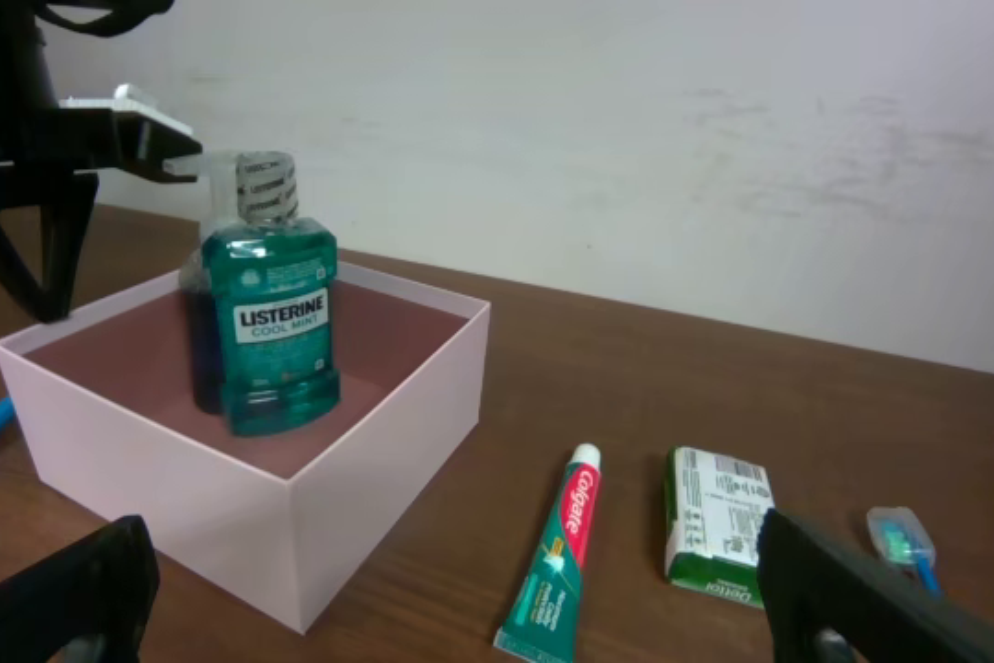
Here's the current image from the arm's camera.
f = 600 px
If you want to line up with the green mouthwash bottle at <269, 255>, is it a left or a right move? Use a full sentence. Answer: To reach the green mouthwash bottle at <269, 255>, the hand has to go left.
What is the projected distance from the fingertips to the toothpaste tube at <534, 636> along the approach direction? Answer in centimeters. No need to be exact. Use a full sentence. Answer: In the pointing direction, the distance still to close between the jaws and the toothpaste tube at <534, 636> is 11 centimeters.
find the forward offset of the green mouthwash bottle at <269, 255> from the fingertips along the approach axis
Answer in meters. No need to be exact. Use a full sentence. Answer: The forward offset of the green mouthwash bottle at <269, 255> from the gripper's fingertips along the approach axis is 0.25 meters.
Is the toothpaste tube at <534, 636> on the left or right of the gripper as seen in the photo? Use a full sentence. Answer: With the gripper as reference, the toothpaste tube at <534, 636> sits to the right.
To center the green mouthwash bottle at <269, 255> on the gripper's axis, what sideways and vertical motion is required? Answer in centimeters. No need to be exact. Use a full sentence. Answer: It's 10 centimeters to the left and 3 centimeters down in the gripper's frame.
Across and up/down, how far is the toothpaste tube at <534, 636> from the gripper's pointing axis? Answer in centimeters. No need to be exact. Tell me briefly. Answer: It's 4 centimeters to the right and 16 centimeters down.
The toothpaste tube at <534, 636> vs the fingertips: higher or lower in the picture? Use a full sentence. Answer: The toothpaste tube at <534, 636> is lower in the picture.
